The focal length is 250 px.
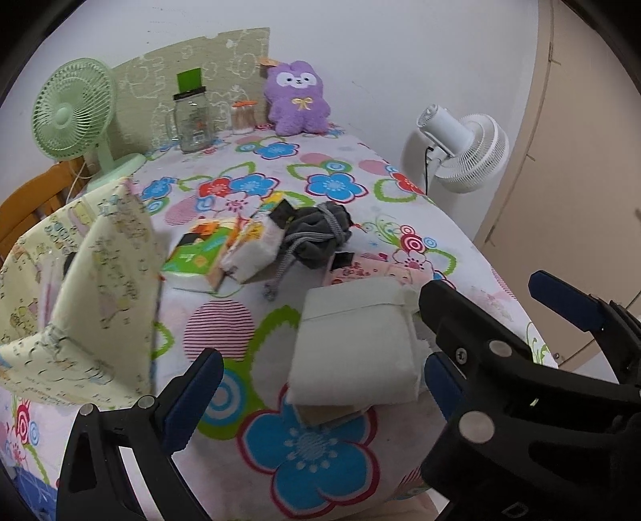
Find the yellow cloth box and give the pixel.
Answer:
[100, 305]

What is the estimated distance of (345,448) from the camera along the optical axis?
121 millimetres

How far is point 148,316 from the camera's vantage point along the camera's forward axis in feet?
0.506

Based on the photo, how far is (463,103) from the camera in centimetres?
61.4

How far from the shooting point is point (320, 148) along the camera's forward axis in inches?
15.96

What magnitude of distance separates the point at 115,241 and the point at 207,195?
0.190 m

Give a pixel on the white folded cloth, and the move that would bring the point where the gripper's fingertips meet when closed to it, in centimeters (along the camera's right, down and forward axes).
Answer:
(357,345), offset (1.8, 0.0, -0.3)

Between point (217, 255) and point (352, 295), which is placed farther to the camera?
point (217, 255)

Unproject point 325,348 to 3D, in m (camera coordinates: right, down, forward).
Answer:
(0.001, 0.037, 0.131)

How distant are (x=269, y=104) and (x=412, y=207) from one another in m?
0.492

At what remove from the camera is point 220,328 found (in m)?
0.171

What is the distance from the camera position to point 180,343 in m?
0.161

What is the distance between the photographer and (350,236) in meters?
0.220

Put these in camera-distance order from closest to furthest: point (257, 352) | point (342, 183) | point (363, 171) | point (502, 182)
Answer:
point (257, 352) < point (342, 183) < point (363, 171) < point (502, 182)

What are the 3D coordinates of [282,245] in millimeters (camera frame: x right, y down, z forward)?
(-32, -28, 195)

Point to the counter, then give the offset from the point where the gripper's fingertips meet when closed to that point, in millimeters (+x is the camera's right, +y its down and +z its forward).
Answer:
(333, 485), offset (6, 83, -25)

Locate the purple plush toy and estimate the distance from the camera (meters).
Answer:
(297, 97), 0.415 meters

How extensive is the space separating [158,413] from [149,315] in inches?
5.10

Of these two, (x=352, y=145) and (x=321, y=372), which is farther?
(x=352, y=145)

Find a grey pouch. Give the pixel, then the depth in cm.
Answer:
(321, 227), 20.2 cm

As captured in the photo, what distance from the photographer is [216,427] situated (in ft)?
0.408

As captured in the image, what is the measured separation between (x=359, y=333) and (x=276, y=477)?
101mm
